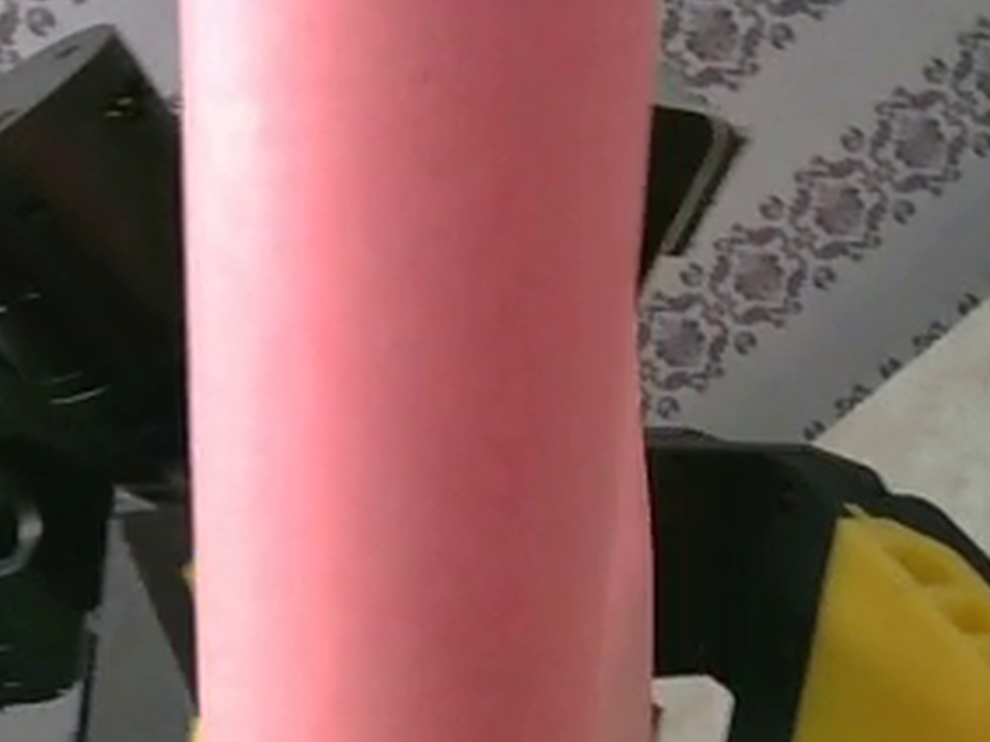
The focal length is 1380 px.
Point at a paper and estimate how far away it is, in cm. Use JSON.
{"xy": [421, 215], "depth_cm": 4.5}
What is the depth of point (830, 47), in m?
0.766
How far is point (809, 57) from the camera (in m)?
0.766
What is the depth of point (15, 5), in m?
0.700
